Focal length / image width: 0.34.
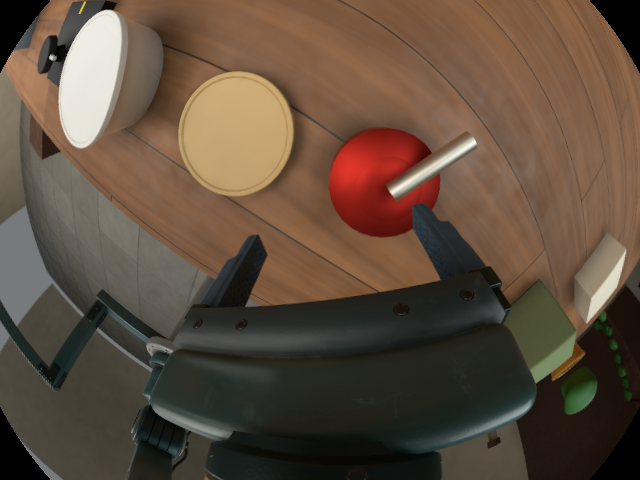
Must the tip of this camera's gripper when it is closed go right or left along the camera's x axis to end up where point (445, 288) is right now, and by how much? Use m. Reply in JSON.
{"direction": "right", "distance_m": 0.027}

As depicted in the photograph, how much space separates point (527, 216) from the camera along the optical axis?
0.204 m

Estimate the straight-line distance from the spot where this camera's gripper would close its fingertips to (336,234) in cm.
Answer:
9.1

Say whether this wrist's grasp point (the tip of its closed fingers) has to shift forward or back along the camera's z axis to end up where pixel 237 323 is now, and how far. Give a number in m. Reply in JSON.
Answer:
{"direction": "back", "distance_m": 0.087}

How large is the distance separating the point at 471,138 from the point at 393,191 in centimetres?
7.6

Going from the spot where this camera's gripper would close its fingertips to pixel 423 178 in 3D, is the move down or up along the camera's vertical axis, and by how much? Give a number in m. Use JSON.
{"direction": "up", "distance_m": 0.039}

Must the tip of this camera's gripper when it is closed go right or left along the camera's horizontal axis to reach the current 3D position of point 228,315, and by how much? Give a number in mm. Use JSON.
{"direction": "left", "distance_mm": 44}

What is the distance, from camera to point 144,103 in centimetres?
15.3

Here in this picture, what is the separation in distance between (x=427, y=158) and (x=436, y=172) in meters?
0.012

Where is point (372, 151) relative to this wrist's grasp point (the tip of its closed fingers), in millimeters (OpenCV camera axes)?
(29, -61, 1)

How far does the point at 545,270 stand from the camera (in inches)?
9.78

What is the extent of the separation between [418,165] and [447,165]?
0.023 metres

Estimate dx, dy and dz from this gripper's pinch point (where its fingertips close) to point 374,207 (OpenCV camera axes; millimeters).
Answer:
(34, -21, 22)

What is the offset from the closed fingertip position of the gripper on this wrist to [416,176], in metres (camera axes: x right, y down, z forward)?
(0.060, -0.041, -0.008)

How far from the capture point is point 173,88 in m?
0.159

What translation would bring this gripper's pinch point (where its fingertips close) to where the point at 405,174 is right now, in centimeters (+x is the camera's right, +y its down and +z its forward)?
(5.4, -4.3, -0.3)

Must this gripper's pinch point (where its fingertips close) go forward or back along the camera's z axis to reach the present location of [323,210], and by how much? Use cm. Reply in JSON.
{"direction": "forward", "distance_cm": 7.6}

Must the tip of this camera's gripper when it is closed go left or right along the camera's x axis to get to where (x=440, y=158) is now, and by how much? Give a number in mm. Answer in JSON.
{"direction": "right", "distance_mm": 77}

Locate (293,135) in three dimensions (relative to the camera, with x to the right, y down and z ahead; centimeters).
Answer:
(-2.4, -9.4, 17.8)

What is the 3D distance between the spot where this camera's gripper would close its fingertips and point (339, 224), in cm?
8.5
